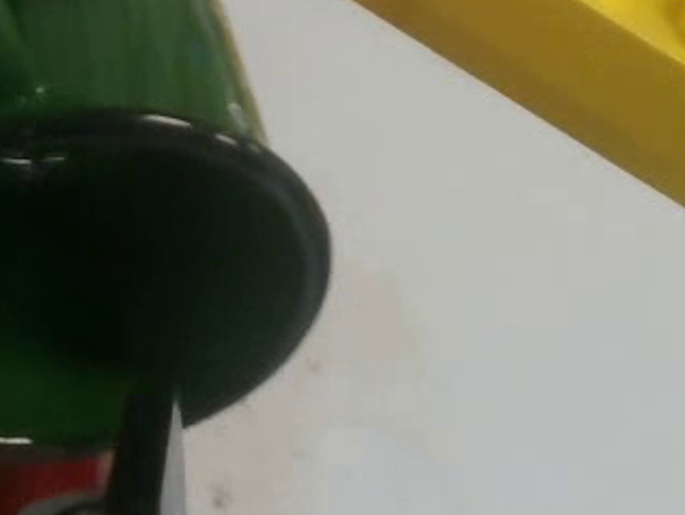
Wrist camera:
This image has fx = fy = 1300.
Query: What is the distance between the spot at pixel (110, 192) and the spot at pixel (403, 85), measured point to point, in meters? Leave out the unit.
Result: 0.391
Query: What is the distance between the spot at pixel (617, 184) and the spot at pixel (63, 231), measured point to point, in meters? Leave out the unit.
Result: 0.438
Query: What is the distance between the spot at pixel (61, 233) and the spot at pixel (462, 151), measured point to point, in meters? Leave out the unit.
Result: 0.382
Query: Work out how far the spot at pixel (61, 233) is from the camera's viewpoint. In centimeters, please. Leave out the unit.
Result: 27.4
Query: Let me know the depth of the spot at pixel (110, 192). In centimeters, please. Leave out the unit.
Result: 27.2
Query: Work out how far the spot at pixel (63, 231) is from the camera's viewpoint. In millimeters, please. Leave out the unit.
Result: 274
